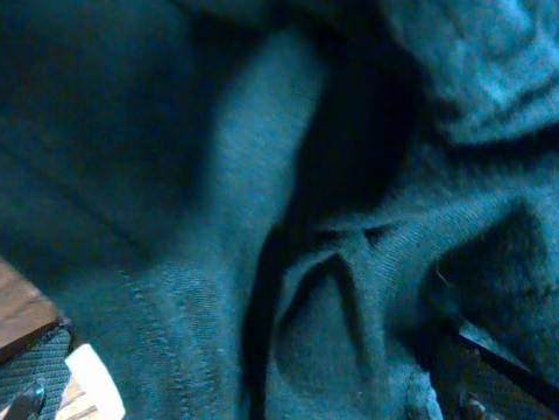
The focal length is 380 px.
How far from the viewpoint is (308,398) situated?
0.329 feet

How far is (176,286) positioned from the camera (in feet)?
0.293

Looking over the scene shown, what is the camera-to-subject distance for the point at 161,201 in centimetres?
8.3

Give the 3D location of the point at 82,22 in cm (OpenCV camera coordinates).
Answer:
(-3.6, -3.4, 6.7)

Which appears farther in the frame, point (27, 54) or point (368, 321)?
point (368, 321)

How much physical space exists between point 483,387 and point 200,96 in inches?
3.21

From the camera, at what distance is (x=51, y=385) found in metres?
0.083

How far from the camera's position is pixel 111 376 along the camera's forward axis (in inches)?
3.75

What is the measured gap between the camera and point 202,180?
8.3cm

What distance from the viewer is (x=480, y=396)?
0.257ft

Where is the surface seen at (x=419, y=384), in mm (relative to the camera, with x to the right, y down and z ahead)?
(37, 46, 101)

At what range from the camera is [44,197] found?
79mm

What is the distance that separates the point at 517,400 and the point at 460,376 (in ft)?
0.057

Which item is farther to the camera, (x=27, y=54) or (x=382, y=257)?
(x=382, y=257)

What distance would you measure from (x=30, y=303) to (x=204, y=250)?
4.4 cm

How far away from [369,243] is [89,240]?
6.4cm

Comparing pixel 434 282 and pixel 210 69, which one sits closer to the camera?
pixel 210 69
